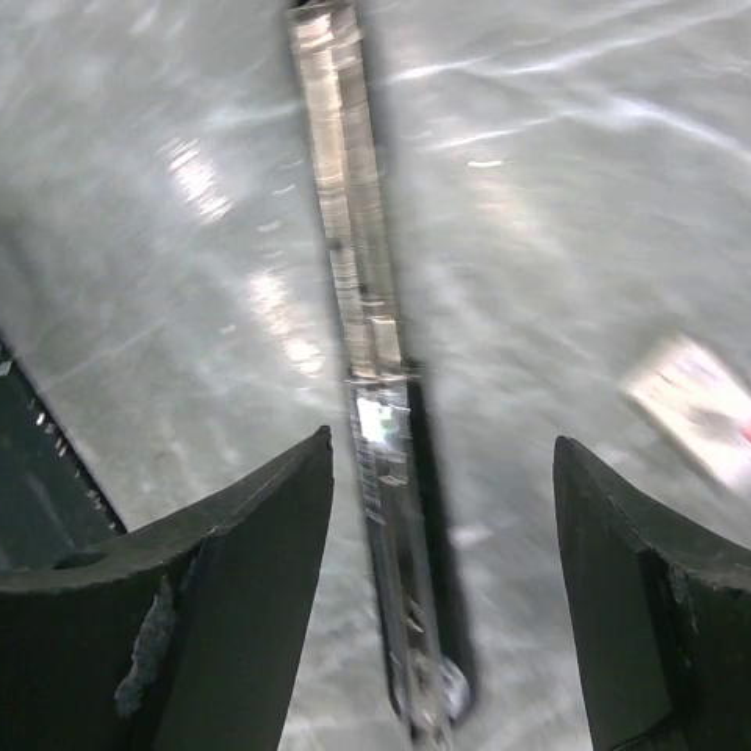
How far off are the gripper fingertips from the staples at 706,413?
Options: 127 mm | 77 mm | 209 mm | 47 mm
127 mm
